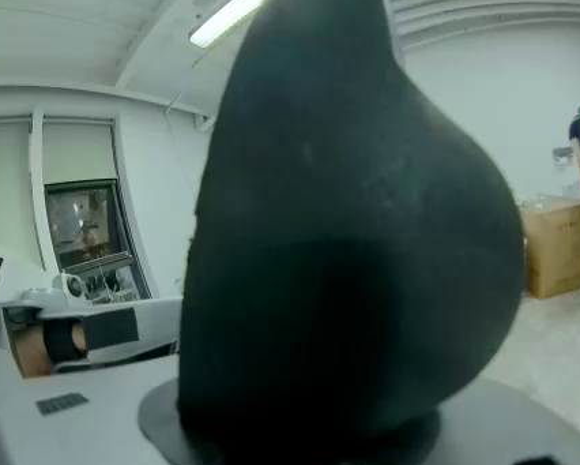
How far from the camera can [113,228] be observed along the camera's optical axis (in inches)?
69.62

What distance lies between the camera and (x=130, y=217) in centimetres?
173.1

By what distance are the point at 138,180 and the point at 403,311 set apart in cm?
236.8

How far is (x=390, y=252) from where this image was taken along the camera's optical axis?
0.191 feet

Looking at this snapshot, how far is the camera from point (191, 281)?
0.061 metres

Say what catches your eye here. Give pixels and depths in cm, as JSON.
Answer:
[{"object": "nozzle", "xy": [345, 252], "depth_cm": 5.9}]

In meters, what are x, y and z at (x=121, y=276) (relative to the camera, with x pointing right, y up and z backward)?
(-1.851, -0.473, -1.872)

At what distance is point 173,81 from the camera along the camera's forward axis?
1.813m

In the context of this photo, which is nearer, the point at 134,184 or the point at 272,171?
the point at 272,171

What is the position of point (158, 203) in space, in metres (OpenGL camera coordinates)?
(-1.360, 0.299, -1.915)

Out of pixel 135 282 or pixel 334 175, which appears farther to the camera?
pixel 135 282

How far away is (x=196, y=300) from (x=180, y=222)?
92.78 inches

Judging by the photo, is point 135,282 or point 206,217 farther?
point 135,282

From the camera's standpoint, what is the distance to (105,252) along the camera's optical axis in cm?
165.2

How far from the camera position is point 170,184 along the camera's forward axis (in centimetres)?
207.8

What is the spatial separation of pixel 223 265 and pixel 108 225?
2.490m

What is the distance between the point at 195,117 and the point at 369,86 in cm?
318.0

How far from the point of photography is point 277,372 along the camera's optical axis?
0.059 metres
